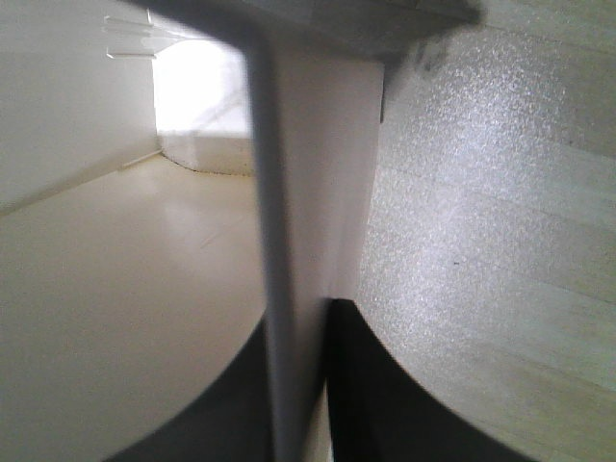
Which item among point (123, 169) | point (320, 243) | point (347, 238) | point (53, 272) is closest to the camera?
point (320, 243)

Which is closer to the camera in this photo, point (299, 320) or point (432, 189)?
point (299, 320)

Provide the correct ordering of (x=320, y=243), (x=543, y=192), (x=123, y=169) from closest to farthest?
(x=320, y=243)
(x=123, y=169)
(x=543, y=192)

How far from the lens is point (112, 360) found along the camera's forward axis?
0.759ft

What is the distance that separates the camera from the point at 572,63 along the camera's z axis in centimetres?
66.4

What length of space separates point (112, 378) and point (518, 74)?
2.168ft

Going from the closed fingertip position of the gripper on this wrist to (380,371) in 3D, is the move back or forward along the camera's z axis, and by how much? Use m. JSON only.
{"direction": "back", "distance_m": 0.037}

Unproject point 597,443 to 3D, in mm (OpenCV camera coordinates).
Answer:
(435, 349, 734)

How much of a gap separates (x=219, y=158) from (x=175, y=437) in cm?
45.0

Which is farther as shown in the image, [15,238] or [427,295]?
[427,295]

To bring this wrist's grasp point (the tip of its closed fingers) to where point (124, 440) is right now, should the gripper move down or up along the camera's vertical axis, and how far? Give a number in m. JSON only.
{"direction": "down", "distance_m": 0.052}

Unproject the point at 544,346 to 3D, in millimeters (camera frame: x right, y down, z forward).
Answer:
(352, 199, 731)

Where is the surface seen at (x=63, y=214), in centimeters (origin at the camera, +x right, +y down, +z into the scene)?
(-20.1, -0.1, 38.6)

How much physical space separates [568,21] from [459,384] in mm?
560

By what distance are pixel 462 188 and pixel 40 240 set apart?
0.572 m

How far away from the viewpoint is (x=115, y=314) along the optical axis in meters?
0.268

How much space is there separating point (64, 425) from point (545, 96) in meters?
0.695

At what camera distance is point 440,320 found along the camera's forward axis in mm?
763

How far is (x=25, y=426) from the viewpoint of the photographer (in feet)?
0.579

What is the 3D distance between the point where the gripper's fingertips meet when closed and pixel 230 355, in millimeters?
115

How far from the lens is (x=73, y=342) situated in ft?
0.784

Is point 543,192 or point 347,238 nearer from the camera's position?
point 347,238

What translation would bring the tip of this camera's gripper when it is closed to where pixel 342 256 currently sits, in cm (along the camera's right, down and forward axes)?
(0.9, -1.8, 2.3)

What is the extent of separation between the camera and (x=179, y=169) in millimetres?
508

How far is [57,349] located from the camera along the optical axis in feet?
0.757

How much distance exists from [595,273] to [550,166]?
0.169 meters

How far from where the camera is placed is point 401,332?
2.566ft
